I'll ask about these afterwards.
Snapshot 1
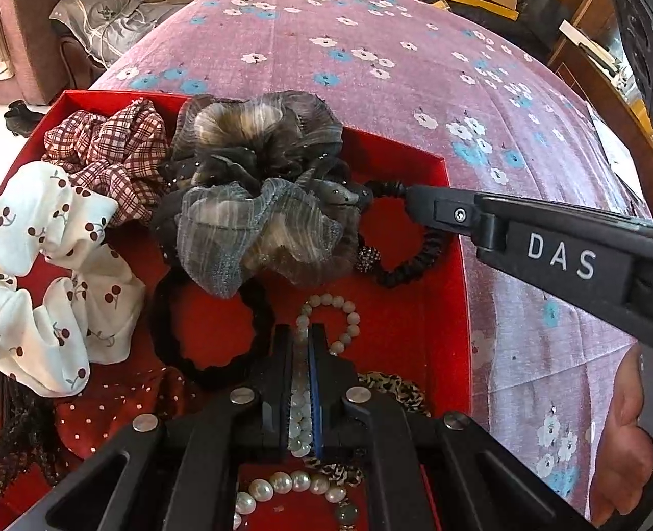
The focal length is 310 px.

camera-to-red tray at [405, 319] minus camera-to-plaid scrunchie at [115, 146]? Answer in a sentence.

The depth gap between the plaid scrunchie at [115, 146] and the farther red tray at [405, 319] is 0.040 m.

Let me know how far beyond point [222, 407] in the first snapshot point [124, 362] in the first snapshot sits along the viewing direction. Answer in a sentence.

The offset in depth of point [124, 362] in the first snapshot relative to point [222, 407] in the first snapshot is 0.029 m.

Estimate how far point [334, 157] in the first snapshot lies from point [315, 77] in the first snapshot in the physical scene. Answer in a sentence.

The Euclidean distance from point [315, 77] in the first snapshot to point [334, 157] in the first snapshot measures 0.142 m.

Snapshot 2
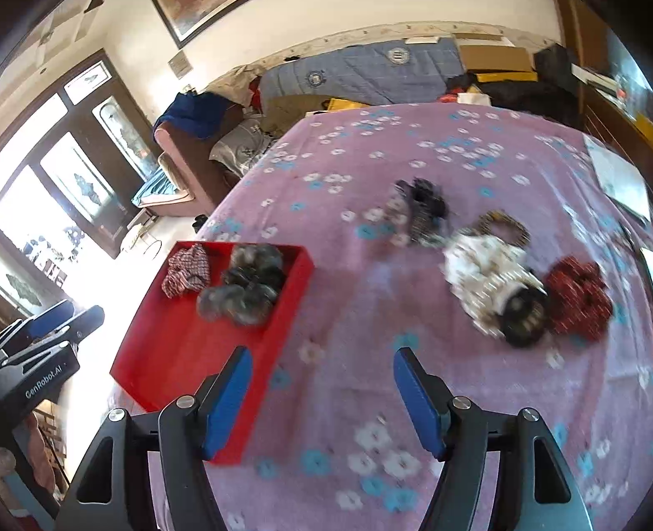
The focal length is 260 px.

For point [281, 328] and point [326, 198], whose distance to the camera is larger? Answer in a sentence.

For point [281, 328] versus point [326, 198], the deeper object is point [326, 198].

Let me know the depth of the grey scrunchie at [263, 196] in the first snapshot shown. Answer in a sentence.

From the lens, the grey scrunchie at [263, 196] in the first snapshot shown is about 0.105 m away.

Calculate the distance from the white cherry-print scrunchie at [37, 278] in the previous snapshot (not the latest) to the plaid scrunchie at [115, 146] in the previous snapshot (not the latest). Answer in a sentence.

The vector from the white cherry-print scrunchie at [37, 278] in the previous snapshot (not the latest) to the plaid scrunchie at [115, 146] in the previous snapshot (not the latest) has a length of 0.076 m.

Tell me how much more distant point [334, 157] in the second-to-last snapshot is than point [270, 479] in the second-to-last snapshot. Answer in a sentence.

Relative to point [270, 479] in the second-to-last snapshot, point [334, 157] in the second-to-last snapshot is further back by 0.032 m.

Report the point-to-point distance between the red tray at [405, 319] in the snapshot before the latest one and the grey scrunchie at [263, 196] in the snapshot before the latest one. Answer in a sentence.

The actual distance between the red tray at [405, 319] in the snapshot before the latest one and the grey scrunchie at [263, 196] in the snapshot before the latest one is close to 0.095 m.

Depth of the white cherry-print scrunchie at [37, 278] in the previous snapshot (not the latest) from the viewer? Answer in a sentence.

Along the camera's viewing axis, the white cherry-print scrunchie at [37, 278] in the previous snapshot (not the latest) is 0.103 m out.

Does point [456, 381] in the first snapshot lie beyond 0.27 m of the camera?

No

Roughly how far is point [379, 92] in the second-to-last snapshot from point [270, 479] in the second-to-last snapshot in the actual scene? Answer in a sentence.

The estimated distance from point [270, 479] in the second-to-last snapshot to point [379, 92] in the second-to-last snapshot is 0.277 m.

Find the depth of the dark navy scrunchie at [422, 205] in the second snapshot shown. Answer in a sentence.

The depth of the dark navy scrunchie at [422, 205] in the second snapshot shown is 0.260 m.

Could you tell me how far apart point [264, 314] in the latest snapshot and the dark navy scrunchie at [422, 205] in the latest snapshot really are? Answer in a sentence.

The actual distance between point [264, 314] in the latest snapshot and the dark navy scrunchie at [422, 205] in the latest snapshot is close to 0.199 m.

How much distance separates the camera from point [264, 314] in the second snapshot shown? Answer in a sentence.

The depth of point [264, 314] in the second snapshot shown is 0.237 m.

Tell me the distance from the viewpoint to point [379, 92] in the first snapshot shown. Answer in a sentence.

Relative to the camera, point [379, 92] in the first snapshot shown sits at a depth of 0.237 m.

